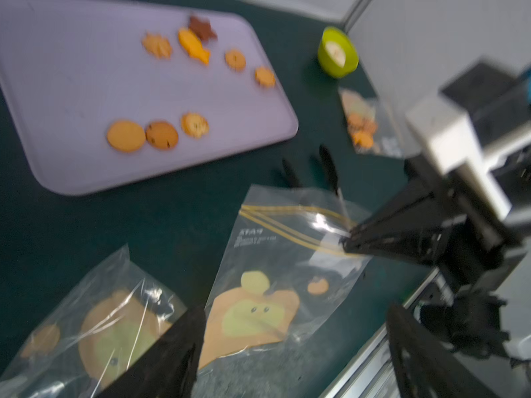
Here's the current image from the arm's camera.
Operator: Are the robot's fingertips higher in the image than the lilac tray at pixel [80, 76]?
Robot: No.
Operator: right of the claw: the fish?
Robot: No.
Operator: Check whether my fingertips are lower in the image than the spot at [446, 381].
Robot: No.
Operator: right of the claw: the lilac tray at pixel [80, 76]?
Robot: No.
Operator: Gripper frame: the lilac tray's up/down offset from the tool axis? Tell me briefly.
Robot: Approximately 3.2 inches up.
